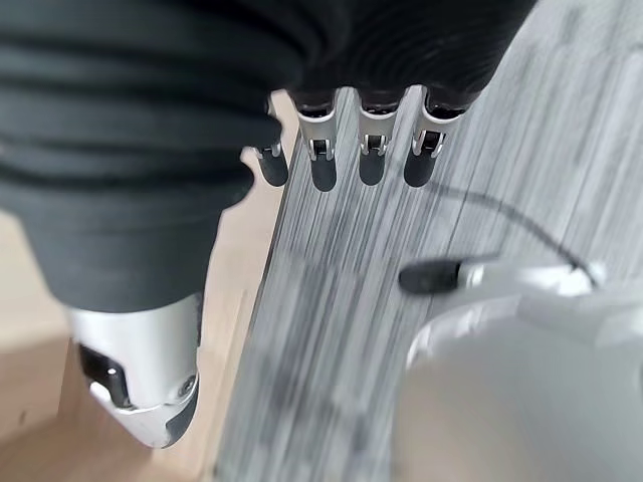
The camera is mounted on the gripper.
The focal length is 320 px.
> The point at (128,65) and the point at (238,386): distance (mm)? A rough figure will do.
I'd say 716 millimeters.
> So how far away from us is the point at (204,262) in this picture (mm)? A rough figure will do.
About 70 millimeters.
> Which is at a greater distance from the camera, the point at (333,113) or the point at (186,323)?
The point at (333,113), by depth.
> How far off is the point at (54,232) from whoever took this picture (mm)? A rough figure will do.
Close to 53 millimeters.
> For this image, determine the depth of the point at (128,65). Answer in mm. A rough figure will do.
I'd say 43 millimeters.
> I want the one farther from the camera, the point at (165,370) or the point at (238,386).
The point at (238,386), I'd say.
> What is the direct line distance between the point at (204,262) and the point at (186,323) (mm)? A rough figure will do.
It's about 15 millimeters.
